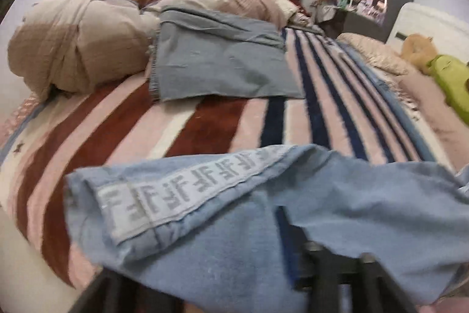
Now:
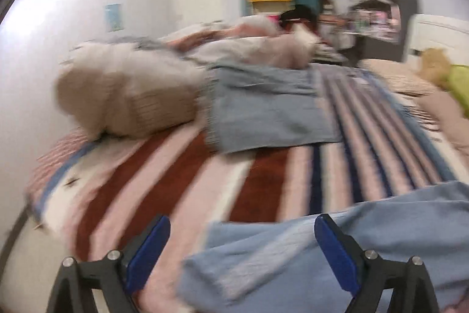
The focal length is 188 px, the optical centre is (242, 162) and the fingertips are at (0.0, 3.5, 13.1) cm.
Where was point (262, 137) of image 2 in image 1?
[210, 84]
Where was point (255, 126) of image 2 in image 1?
[204, 71]
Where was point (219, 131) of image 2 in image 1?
[160, 75]
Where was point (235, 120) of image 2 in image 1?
[180, 64]
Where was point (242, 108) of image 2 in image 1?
[191, 51]
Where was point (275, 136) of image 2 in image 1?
[226, 84]
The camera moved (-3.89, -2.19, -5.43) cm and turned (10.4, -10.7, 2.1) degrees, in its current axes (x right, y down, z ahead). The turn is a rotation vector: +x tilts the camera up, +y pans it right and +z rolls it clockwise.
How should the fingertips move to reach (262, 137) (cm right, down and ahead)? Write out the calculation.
In image 1: (210, 84)
Lens distortion: too large to triangulate
Estimated depth ≈ 34.5 cm
Right of the camera ≈ 3.8 cm
Down from the camera ≈ -4.5 cm
Offset = (right, down, depth) − fingertips = (3.8, -4.5, 34.5) − (0.0, 3.5, 13.1) = (3.8, -8.0, 21.4) cm
Between the fingers? no
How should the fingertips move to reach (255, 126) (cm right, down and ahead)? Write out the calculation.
In image 1: (204, 71)
Lens distortion: too large to triangulate
Estimated depth ≈ 34.6 cm
Right of the camera = (x − centre x) × depth ÷ focal length = (255 − 242) × 34.6 ÷ 188 = 2.4 cm
Down from the camera = (y − centre y) × depth ÷ focal length = (126 − 162) × 34.6 ÷ 188 = -6.6 cm
Offset = (right, down, depth) − fingertips = (2.4, -6.6, 34.6) − (0.0, 3.5, 13.1) = (2.4, -10.1, 21.5) cm
Between the fingers? no
